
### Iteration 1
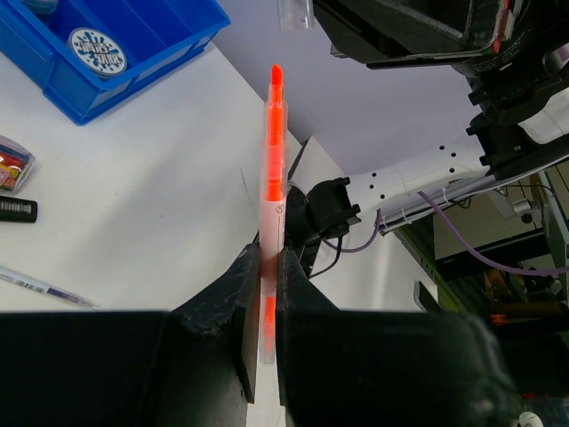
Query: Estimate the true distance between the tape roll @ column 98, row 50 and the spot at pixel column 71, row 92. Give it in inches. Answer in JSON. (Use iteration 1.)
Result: {"result_in": 2.3}

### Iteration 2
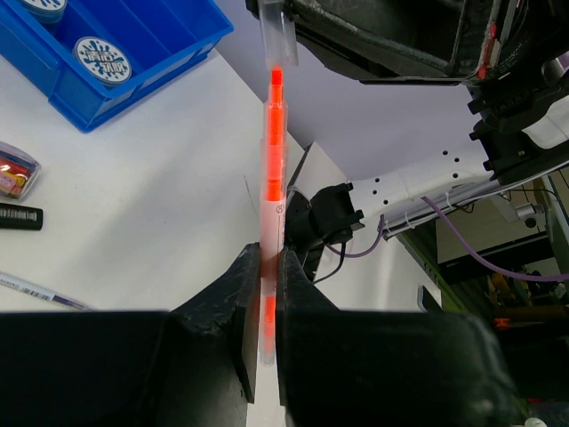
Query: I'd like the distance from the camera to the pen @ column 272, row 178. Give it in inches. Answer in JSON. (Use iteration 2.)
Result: {"result_in": 4.9}
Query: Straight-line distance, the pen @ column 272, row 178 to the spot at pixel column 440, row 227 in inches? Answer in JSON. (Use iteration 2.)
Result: {"result_in": 162.3}
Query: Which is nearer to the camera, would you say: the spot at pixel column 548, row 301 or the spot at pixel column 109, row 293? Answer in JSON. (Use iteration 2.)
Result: {"result": "spot at pixel column 109, row 293"}
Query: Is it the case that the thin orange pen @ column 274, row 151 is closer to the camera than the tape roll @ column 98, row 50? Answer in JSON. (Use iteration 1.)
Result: {"result": true}
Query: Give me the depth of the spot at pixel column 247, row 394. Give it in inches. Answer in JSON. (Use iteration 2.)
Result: {"result_in": 3.0}
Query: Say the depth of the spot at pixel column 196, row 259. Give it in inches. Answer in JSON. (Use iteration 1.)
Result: {"result_in": 18.9}
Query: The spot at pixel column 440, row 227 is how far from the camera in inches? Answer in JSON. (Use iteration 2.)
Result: {"result_in": 152.0}
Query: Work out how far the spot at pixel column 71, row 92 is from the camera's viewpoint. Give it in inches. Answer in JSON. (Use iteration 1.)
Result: {"result_in": 15.8}
